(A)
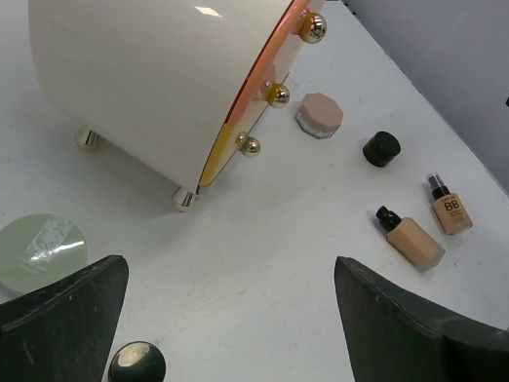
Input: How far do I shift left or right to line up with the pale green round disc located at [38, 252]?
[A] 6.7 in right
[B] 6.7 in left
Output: [B]
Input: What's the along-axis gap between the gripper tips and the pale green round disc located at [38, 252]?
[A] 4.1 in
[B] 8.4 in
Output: [A]
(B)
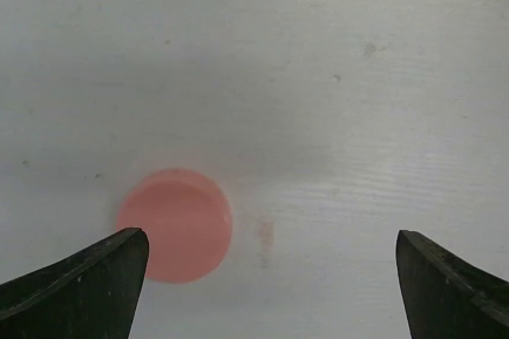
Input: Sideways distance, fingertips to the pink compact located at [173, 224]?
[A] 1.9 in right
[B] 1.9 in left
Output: [B]
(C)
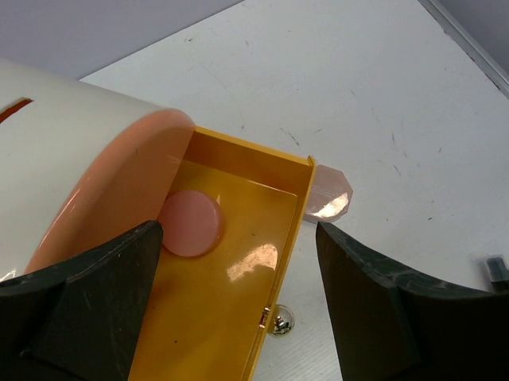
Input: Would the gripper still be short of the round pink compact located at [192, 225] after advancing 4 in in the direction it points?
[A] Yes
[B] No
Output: [B]
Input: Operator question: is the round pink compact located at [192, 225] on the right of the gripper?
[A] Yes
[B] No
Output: [B]
